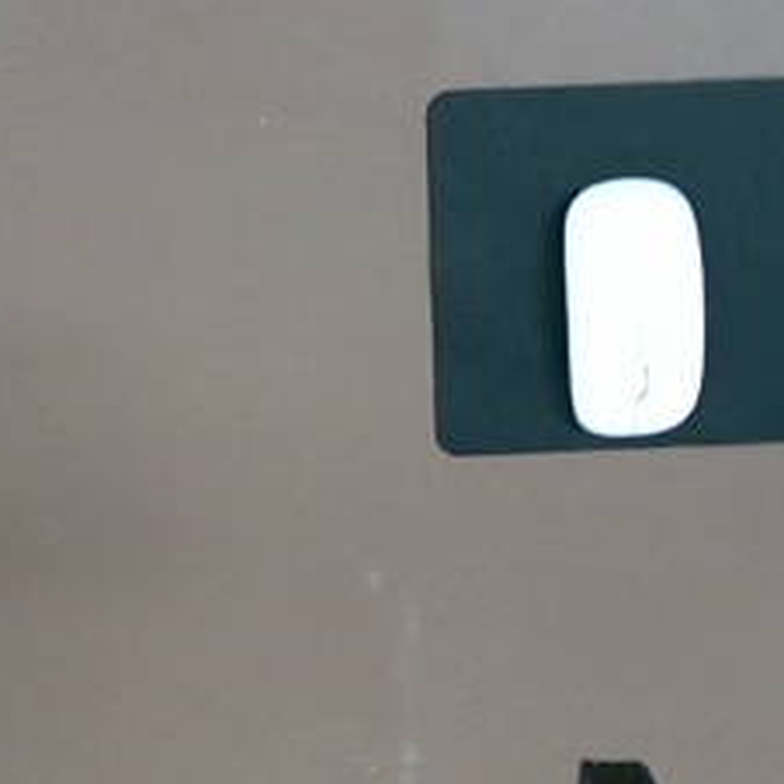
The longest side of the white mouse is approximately 4.5 inches.
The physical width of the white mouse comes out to 2.3 inches.
